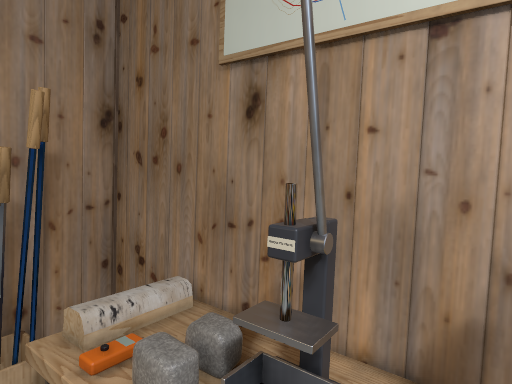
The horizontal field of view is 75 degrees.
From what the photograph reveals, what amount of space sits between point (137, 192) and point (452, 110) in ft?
3.192

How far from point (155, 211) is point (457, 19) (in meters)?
0.945

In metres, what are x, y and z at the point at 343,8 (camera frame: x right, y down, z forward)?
(0.183, -0.384, 0.693)

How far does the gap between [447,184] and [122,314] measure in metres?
0.742

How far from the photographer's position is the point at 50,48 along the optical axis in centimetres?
104.5

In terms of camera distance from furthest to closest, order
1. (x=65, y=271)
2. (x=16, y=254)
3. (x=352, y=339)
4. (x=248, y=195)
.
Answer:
(x=65, y=271) > (x=16, y=254) > (x=248, y=195) > (x=352, y=339)

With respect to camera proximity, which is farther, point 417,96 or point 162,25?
point 162,25

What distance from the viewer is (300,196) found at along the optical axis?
78.1 centimetres

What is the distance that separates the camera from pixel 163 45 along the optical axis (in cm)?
106.5

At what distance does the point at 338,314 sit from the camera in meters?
0.731

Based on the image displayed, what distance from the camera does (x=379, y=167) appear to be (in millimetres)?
671

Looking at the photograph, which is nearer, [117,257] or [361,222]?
[361,222]

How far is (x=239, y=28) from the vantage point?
859mm

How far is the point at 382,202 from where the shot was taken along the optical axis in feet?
2.195

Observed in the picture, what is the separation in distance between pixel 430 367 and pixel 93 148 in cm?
116.6

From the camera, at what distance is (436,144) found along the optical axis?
0.609m

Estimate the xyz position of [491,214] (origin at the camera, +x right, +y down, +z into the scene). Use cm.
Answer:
(40.0, 3.8, 56.2)

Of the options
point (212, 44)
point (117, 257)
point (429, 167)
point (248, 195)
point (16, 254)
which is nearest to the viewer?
point (429, 167)

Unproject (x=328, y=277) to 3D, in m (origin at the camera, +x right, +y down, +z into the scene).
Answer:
(0.122, 0.144, 0.559)

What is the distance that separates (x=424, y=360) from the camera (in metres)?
0.630

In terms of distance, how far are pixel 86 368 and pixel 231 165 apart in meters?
0.554

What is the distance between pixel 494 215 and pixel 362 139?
10.57 inches

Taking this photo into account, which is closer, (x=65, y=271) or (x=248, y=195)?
(x=248, y=195)
